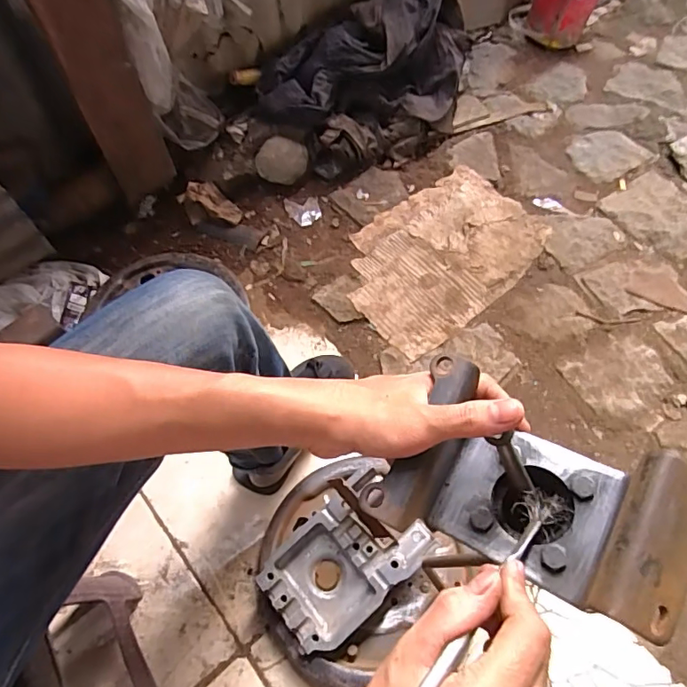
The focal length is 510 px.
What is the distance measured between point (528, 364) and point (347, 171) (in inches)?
21.90

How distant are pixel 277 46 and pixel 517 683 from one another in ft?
3.832

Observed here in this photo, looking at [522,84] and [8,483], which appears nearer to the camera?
[8,483]

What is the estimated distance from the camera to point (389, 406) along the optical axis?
0.956 ft

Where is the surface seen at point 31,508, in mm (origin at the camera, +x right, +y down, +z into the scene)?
(-207, 109, 336)

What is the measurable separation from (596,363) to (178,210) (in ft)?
2.814

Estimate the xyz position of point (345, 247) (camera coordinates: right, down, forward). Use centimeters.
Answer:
(0.4, -19.4, 101.8)

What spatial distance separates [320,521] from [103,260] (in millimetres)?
691

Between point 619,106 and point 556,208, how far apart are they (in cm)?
37.4

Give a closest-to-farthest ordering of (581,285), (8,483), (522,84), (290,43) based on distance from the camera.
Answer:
(8,483)
(581,285)
(290,43)
(522,84)

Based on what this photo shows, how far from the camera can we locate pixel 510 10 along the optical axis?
1413 mm

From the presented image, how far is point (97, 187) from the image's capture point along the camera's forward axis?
99.5cm

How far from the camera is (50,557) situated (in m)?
0.357

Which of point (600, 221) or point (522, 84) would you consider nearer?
point (600, 221)

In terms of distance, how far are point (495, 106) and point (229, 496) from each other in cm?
106.8

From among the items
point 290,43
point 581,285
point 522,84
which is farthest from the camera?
point 522,84

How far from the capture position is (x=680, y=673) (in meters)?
0.641

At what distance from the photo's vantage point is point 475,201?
1051 mm

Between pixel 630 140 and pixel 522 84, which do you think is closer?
pixel 630 140

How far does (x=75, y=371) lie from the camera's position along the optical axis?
29.8cm

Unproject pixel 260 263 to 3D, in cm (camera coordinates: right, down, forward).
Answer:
(-16.7, -16.2, 101.9)

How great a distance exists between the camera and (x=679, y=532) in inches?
8.98

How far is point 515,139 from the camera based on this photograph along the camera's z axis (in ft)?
3.847
